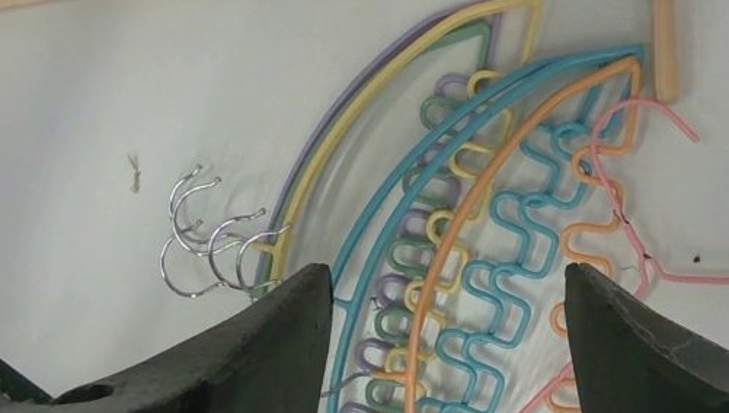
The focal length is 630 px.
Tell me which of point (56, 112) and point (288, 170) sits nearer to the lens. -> point (288, 170)
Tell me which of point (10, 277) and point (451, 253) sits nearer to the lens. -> point (451, 253)
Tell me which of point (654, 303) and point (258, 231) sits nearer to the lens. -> point (654, 303)
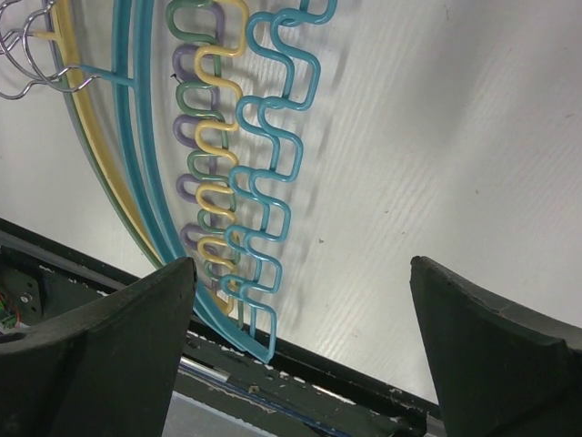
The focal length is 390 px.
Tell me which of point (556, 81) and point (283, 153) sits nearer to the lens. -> point (556, 81)
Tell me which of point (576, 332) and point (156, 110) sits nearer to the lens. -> point (576, 332)
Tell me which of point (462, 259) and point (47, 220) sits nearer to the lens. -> point (462, 259)
